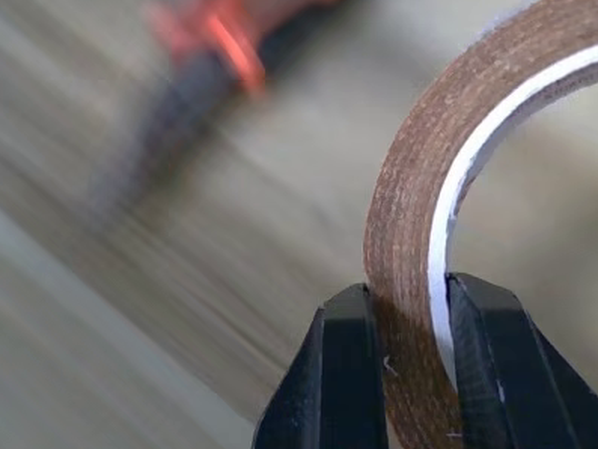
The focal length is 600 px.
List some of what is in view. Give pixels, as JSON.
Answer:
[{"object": "tape", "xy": [589, 234]}]

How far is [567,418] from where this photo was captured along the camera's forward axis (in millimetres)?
62

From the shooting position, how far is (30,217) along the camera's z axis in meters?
0.168

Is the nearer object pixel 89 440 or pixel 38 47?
pixel 89 440

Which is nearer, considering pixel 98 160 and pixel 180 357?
pixel 180 357

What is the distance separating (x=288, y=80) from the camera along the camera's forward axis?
18.8cm

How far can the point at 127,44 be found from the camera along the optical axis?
0.192 m

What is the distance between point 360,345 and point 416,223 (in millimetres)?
33

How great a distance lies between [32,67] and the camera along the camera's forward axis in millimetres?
189

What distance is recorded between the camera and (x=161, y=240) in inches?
6.52

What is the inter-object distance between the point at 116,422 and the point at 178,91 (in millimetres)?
91

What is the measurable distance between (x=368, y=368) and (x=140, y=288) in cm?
10.2

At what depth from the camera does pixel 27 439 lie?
0.470 ft

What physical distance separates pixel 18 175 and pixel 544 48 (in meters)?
0.141

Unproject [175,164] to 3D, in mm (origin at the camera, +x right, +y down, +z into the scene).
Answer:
(-35, -17, 175)

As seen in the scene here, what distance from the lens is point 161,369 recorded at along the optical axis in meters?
0.151

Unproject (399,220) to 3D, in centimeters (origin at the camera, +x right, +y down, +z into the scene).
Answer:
(1.7, -0.1, 10.1)

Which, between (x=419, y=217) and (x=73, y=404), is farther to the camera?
(x=73, y=404)
